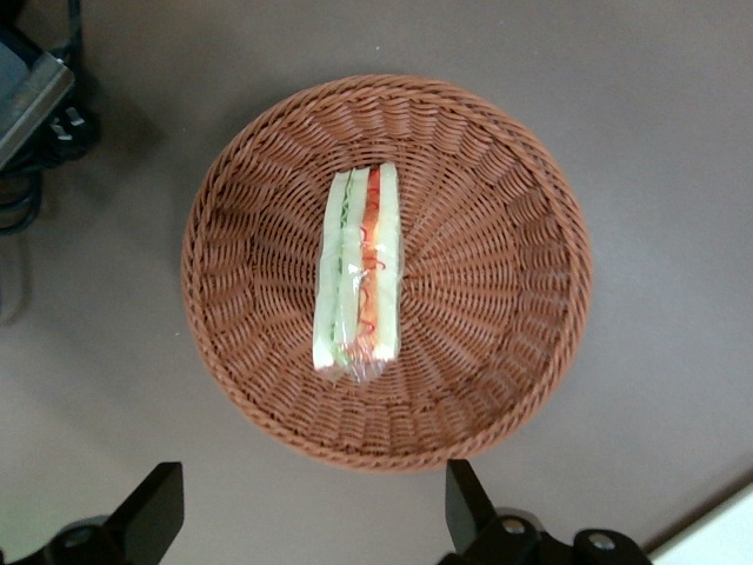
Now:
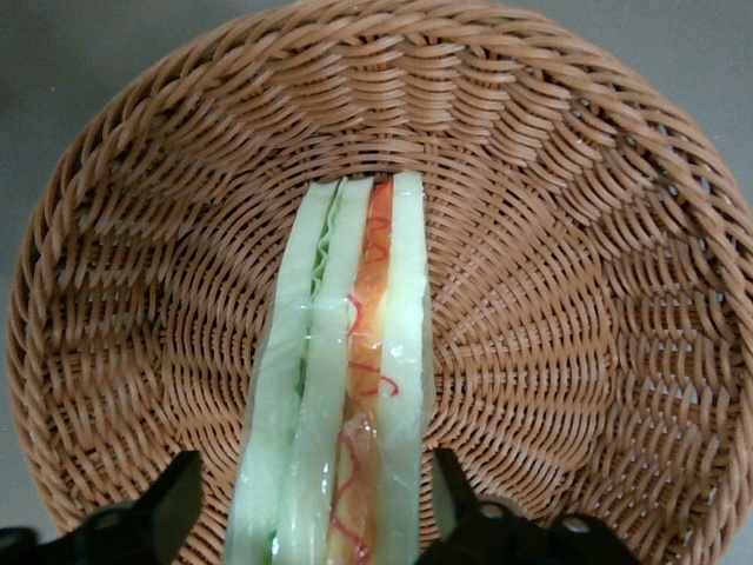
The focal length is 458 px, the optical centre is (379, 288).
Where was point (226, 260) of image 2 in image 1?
[290, 220]
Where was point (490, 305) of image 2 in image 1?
[440, 234]
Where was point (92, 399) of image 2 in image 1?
[221, 303]
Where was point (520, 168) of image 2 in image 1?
[453, 155]
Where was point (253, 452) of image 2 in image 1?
[320, 296]
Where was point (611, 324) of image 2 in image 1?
[514, 242]
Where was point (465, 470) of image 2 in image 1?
[435, 335]
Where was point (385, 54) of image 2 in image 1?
[370, 104]
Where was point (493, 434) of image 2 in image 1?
[449, 311]
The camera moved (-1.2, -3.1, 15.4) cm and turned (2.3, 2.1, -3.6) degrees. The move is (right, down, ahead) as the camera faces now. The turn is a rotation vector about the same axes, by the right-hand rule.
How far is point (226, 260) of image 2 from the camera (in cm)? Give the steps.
In image 1: (290, 220)
Lens distortion: small
Without the rotation = (290, 220) rotated by (-2.3, -2.1, 3.6) degrees = (277, 232)
Parallax in x = 277 − 226 = 51 px
Pixels from centre = 277 − 379 = -102 px
Depth = (focal length × move right − pixels from centre × move ahead) ÷ parallax = (458 × (-1.2) − (-102) × 15.4) ÷ 51 = (-549.6 − (-1570.8)) ÷ 51 = 1021.2 ÷ 51 = 20.0 cm
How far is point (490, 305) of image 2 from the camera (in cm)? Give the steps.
In image 1: (440, 234)
Lens distortion: small
Without the rotation = (440, 234) rotated by (-2.3, -2.1, 3.6) degrees = (425, 256)
Parallax in x = 425 − 490 = -65 px
Pixels from centre = 425 − 379 = 46 px
Depth = (focal length × move right − pixels from centre × move ahead) ÷ parallax = (458 × (-1.2) − 46 × 15.4) ÷ (-65) = (-549.6 − 708.4) ÷ (-65) = -1258 ÷ (-65) = 19.4 cm
